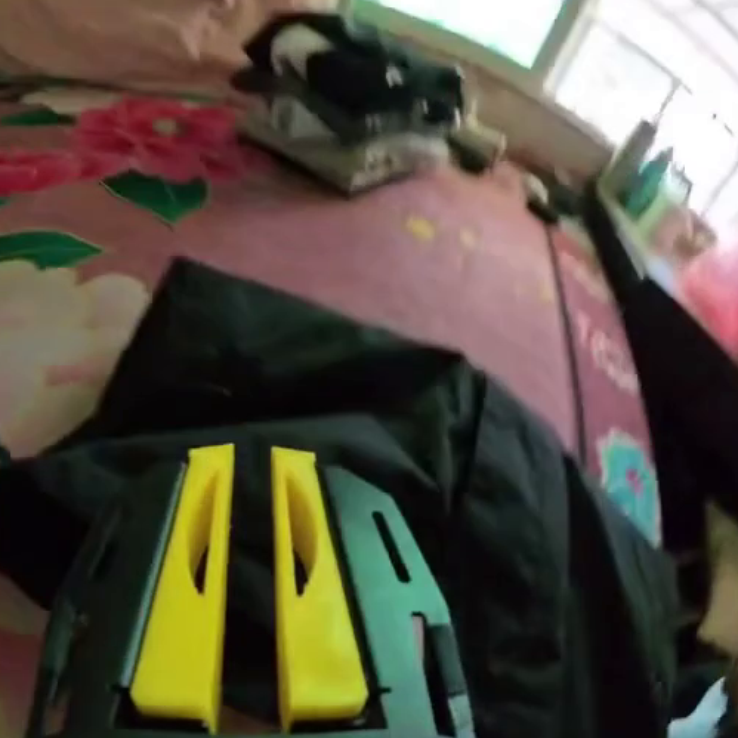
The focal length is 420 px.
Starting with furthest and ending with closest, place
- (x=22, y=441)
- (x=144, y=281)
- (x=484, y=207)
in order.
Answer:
(x=484, y=207), (x=144, y=281), (x=22, y=441)

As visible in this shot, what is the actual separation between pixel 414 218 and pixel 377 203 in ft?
0.228

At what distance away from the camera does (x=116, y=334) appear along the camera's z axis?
367 millimetres

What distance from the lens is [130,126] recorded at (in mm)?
691

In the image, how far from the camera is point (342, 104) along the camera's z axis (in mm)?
624

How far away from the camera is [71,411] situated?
29.9 centimetres

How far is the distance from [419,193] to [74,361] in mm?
720

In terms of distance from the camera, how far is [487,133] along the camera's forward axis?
1.104 metres

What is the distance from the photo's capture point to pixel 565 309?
2.501 ft

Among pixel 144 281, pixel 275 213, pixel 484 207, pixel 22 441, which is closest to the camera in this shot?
pixel 22 441

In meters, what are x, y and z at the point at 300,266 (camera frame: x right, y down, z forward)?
(-0.083, -0.134, 0.536)

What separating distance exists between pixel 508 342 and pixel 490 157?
735mm

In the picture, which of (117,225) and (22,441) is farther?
(117,225)

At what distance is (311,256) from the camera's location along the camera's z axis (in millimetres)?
558

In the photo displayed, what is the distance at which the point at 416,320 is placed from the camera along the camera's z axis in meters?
0.548

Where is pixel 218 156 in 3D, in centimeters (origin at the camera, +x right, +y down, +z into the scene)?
(-24.6, -39.7, 68.3)

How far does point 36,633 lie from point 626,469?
0.717m

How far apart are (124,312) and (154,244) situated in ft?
0.429

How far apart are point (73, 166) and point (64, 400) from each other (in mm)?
498

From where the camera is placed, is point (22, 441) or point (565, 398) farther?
point (565, 398)

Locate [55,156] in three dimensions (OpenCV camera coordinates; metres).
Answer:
(-0.511, -0.415, 0.556)

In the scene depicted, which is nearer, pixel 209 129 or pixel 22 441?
pixel 22 441

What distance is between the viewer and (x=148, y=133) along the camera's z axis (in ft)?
2.245
